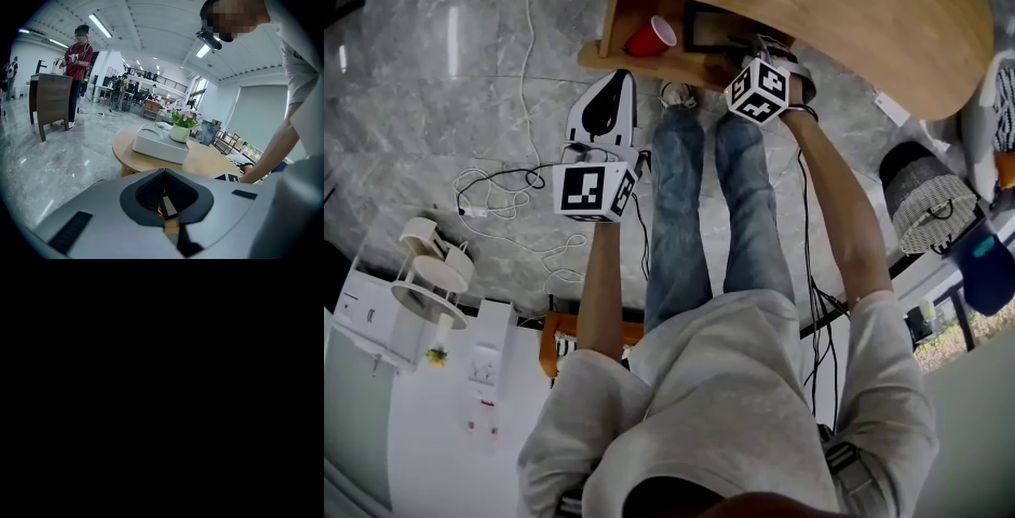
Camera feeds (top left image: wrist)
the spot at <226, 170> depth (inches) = 17
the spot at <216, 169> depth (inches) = 16
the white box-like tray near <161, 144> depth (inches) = 12
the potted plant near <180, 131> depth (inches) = 15
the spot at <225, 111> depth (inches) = 92
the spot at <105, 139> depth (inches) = 38
